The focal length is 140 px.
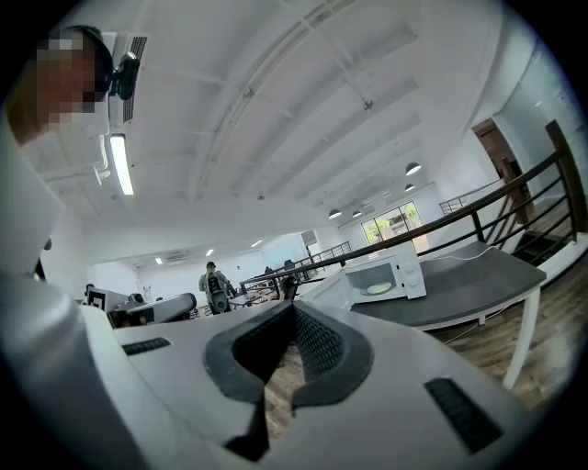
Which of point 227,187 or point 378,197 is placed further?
point 378,197

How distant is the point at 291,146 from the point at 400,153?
15.181ft

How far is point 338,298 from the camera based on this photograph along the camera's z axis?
2.510 feet

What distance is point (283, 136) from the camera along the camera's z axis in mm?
2743

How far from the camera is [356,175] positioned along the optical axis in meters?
5.50

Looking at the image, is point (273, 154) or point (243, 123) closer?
point (243, 123)

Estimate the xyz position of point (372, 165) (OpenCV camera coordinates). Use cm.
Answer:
(326.7, -283.8, 497.5)

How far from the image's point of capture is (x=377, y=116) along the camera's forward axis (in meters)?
2.80

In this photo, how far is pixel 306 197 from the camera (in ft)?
19.98

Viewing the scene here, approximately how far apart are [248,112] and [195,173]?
5.947 feet

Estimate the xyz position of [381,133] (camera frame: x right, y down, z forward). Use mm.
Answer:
(2836, -3246, 3456)

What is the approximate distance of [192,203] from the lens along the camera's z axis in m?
3.49

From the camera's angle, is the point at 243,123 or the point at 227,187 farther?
the point at 227,187

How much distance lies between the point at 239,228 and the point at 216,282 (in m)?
2.00

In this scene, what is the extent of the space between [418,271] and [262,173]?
437.9 centimetres

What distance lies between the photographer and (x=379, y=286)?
0.80 m

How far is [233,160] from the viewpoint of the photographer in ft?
9.96

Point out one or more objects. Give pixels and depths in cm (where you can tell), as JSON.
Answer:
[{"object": "plate", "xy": [378, 288], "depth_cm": 78.4}, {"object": "microwave", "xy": [386, 272]}]
